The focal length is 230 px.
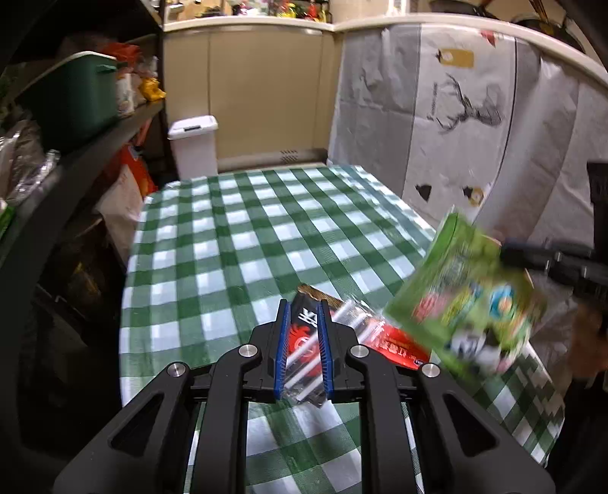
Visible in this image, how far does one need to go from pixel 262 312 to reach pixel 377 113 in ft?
2.778

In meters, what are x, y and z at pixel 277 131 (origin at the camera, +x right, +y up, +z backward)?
(-0.143, 0.607, -1.115)

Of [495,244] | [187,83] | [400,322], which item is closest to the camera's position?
[495,244]

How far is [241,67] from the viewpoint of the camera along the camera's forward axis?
80.3 centimetres

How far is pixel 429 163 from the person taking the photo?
622mm

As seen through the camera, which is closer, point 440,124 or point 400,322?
point 400,322

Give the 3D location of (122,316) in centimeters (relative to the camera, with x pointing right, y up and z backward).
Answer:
(-20.6, -7.8, -19.6)

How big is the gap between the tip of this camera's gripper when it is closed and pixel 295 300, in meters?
0.081

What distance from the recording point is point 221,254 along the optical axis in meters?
0.289

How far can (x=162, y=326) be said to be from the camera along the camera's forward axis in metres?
0.202

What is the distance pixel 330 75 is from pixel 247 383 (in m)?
1.318

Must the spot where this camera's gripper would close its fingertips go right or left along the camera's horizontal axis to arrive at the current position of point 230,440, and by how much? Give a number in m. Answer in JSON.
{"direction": "left", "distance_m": 0.017}

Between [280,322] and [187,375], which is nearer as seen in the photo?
[187,375]

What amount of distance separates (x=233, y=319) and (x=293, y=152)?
1192 mm

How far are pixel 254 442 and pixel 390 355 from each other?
137mm

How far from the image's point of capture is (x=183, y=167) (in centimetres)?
79.6

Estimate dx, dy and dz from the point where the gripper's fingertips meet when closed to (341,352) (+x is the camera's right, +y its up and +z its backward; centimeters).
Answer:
(1.4, -0.4, 5.1)

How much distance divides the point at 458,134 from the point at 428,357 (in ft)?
1.996

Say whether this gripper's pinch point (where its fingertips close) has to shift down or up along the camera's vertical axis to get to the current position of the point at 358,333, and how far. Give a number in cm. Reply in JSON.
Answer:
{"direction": "down", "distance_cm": 3.5}

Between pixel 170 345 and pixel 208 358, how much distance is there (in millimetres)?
43

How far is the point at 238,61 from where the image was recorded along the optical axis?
0.779 m

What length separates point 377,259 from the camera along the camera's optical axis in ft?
0.997

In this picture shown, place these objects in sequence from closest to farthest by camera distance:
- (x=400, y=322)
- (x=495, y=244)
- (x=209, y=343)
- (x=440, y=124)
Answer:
(x=495, y=244), (x=400, y=322), (x=209, y=343), (x=440, y=124)

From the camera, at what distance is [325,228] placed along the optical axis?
13.61 inches

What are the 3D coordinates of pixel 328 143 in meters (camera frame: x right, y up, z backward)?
(0.138, 0.608, -1.268)

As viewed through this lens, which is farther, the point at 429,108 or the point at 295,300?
the point at 429,108

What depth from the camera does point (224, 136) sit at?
100.9 centimetres
